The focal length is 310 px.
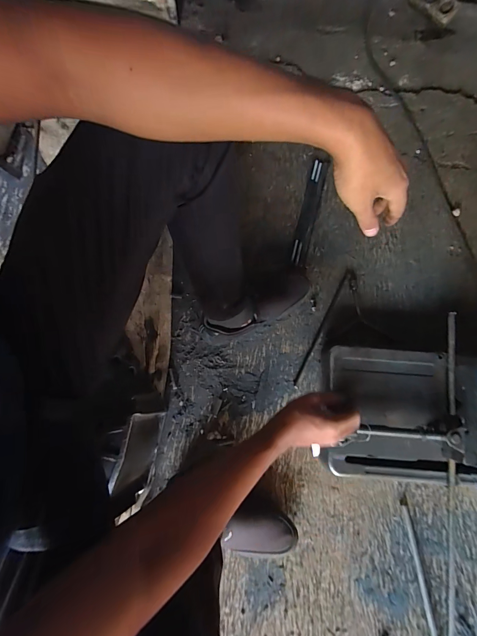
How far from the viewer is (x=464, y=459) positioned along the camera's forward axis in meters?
0.550

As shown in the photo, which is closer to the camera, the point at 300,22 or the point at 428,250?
the point at 428,250

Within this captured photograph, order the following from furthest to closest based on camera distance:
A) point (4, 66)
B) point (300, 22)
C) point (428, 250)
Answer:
point (300, 22) → point (428, 250) → point (4, 66)

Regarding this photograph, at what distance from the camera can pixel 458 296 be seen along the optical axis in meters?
0.711

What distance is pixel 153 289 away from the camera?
0.733 m

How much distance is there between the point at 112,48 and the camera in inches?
8.32

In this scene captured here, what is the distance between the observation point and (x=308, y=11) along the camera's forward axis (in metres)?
0.939

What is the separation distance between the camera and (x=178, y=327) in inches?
28.81

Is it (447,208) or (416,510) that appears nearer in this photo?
(416,510)

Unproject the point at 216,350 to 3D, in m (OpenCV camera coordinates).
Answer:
(-0.051, 0.075, 0.717)

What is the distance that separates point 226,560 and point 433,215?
0.912 metres

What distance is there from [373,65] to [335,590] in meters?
1.306

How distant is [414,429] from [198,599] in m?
0.439

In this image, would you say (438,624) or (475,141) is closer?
(438,624)

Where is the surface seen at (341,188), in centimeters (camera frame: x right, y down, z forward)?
(10.0, -12.5, 30.0)

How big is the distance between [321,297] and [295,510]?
46.3 centimetres

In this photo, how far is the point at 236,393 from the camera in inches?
27.32

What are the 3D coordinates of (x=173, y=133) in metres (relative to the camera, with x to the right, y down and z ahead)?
(-0.057, -0.160, 0.269)

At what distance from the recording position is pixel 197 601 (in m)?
0.414

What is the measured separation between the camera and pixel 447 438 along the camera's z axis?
1.799ft

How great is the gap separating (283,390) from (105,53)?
619 millimetres

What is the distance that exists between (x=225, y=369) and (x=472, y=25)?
1.203 metres

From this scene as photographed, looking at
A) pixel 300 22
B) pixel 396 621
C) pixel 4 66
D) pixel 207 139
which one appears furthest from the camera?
pixel 300 22
